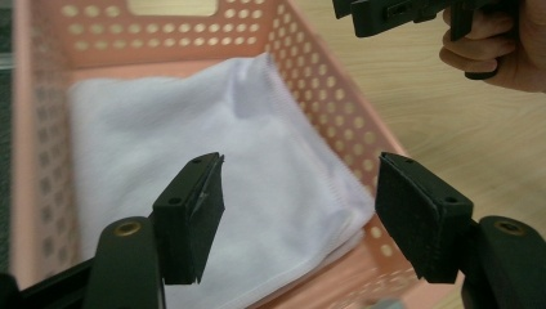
Guess how far the pink basket seen at (39,213) is from the lens. (Unit: centimetres) Reply in plain English. -> Somewhere near 12.0 cm.
How far does the pink basket seen at (39,213) sit from point (229,92), in centimetres? Reply in plain English. -> I'd say 16.1 cm.
Along the viewing direction, how far away is point (141,197), in centimetres? Reply in plain English. -> It's 18.4 cm away.
Which one is more in the foreground, point (249,125) or point (429,246)? Reply in plain English. -> I'd say point (429,246).
What's the depth of point (152,52) in this frame, in centimetres? Reply in plain English. -> About 28.0 cm from the camera.
